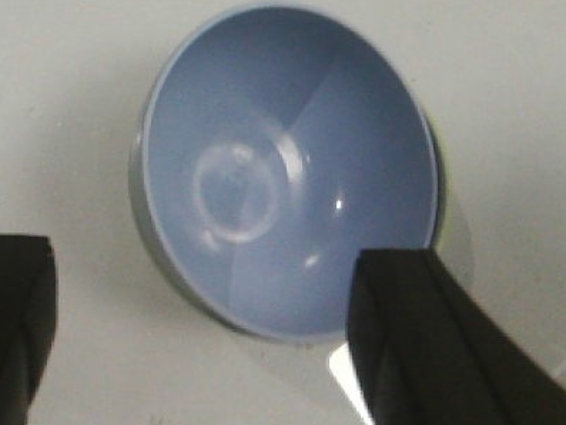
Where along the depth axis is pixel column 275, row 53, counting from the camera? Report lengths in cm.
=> 30.4 cm.
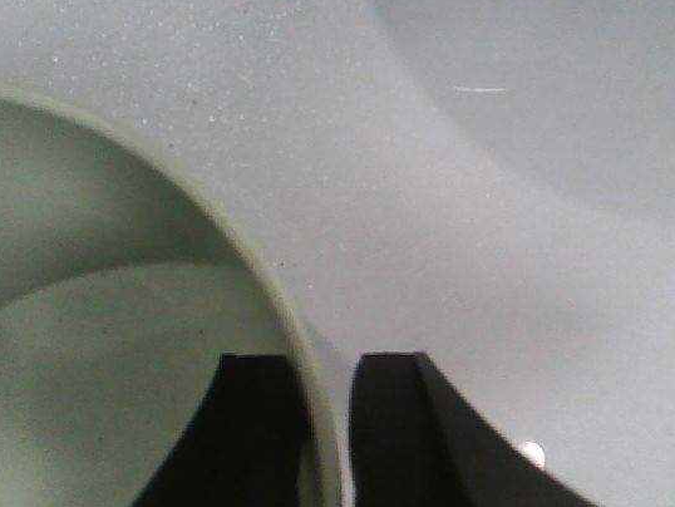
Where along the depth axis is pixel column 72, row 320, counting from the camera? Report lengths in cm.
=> 15.3 cm.
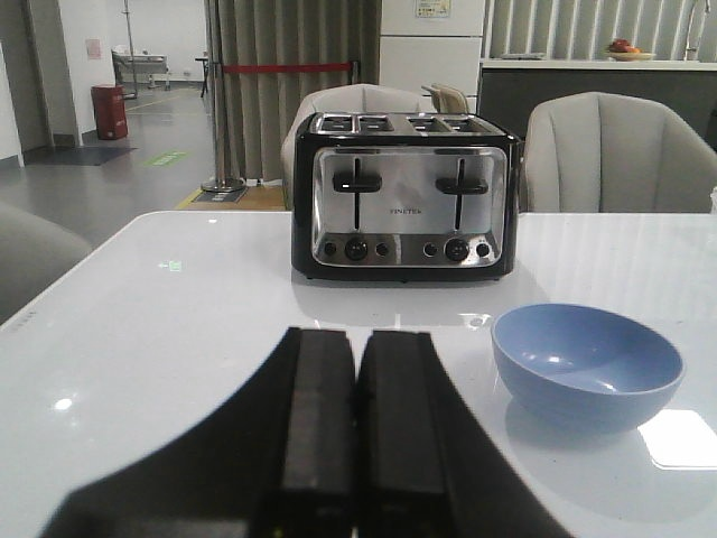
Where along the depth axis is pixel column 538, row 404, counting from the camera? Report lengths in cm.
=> 38.9 cm.
